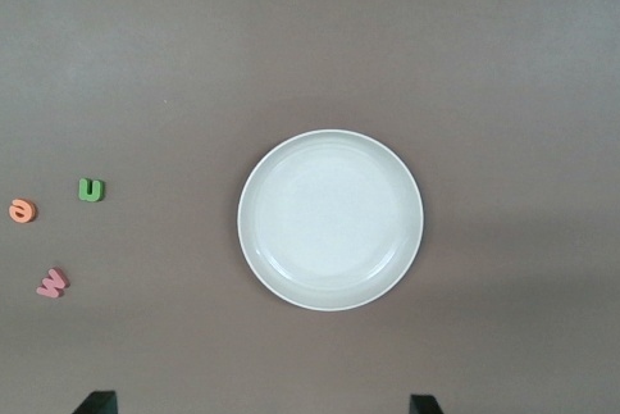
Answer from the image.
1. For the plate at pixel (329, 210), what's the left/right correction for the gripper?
For the plate at pixel (329, 210): 4.7 cm right.
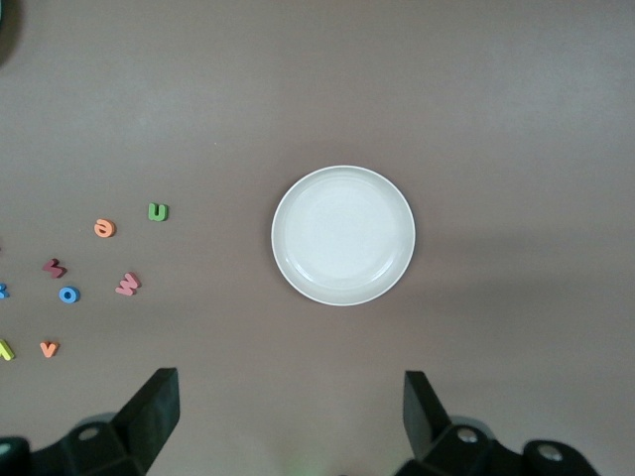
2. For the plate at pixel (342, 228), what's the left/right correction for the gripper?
For the plate at pixel (342, 228): 4.7 cm right.
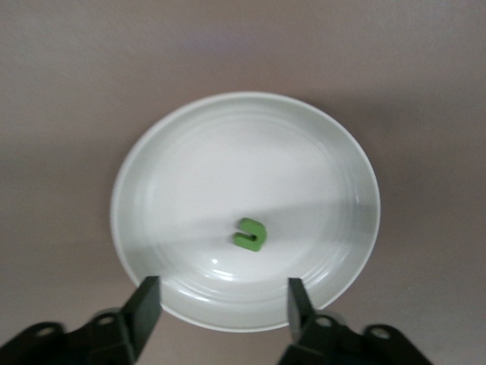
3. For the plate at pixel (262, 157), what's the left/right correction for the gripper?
For the plate at pixel (262, 157): 2.4 cm right.
